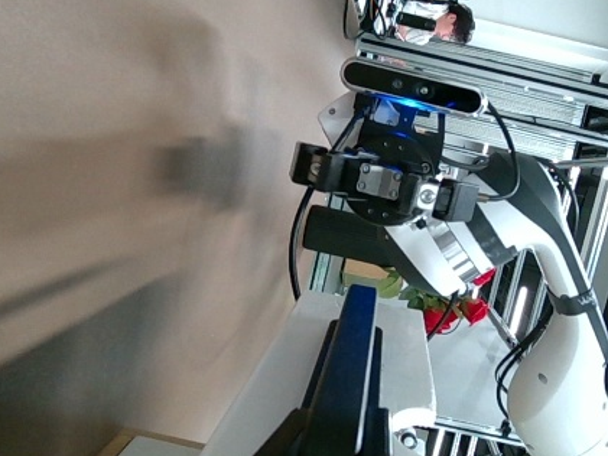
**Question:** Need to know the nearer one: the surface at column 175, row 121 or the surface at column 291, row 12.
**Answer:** The surface at column 175, row 121

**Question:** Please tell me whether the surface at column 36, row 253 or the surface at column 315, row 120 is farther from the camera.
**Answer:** The surface at column 315, row 120

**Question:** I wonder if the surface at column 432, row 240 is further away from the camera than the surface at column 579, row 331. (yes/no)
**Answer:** No

